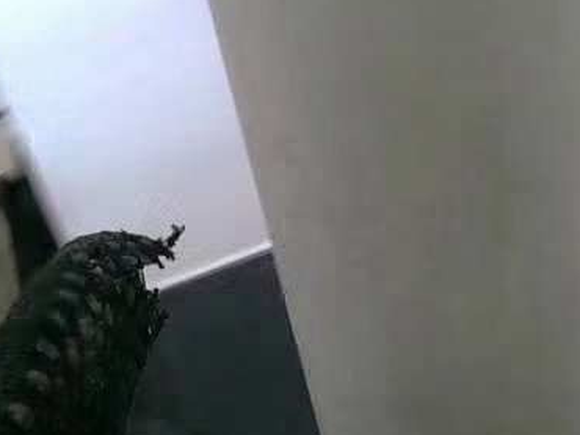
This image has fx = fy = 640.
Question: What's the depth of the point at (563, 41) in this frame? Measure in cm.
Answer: 3.9

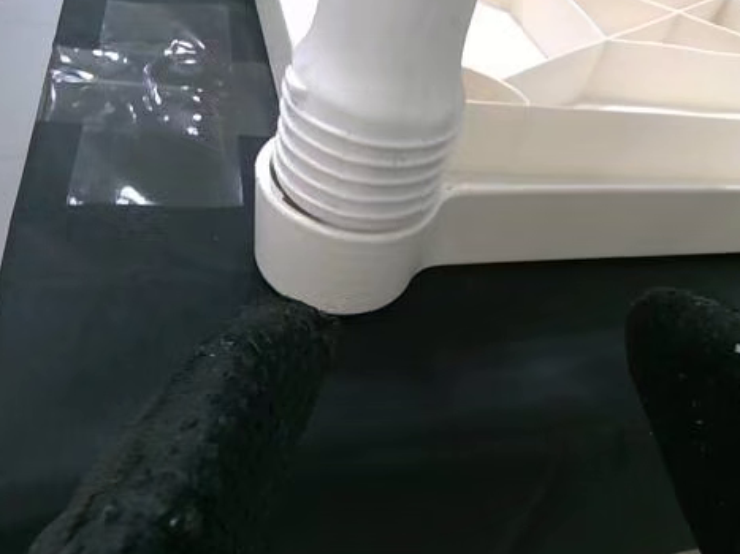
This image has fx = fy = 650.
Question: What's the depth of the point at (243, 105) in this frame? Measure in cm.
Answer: 28.1

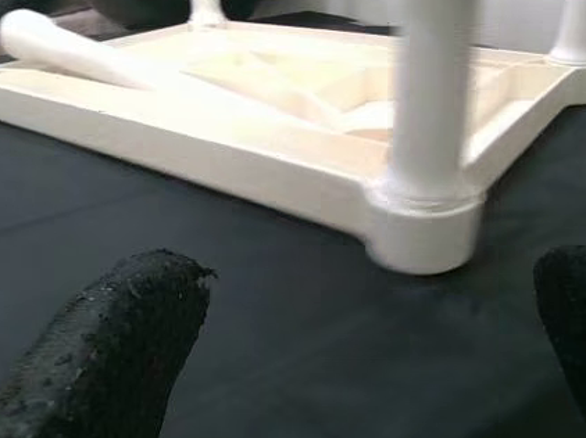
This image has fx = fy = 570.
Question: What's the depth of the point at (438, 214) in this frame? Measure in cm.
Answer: 26.1

